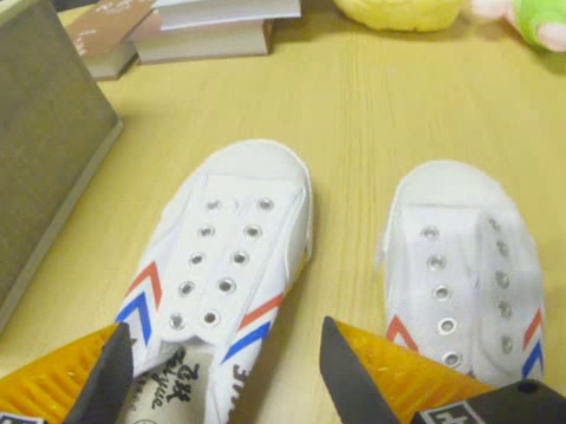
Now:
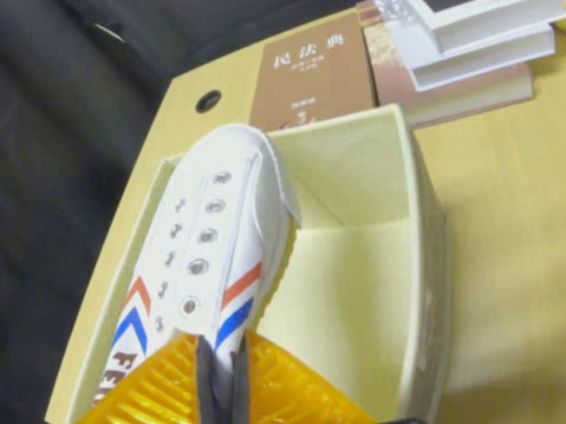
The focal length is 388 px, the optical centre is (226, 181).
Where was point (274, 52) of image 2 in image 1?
[105, 1]
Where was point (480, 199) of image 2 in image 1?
[158, 117]
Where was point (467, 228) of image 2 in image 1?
[132, 135]
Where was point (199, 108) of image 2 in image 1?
hidden
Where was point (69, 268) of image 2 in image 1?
out of view
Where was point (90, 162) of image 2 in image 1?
out of view
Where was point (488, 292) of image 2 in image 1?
[116, 187]
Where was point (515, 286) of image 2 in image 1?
[141, 187]
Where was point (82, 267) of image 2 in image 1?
out of view
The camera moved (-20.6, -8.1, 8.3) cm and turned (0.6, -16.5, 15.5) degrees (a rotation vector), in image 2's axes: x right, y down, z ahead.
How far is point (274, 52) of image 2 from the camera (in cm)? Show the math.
Same point in image 1: (105, 1)
Lens distortion: too large to triangulate
Depth ≈ 57.5 cm
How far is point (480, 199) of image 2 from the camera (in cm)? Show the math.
Same point in image 1: (158, 117)
Lens distortion: too large to triangulate
Depth ≈ 29.8 cm
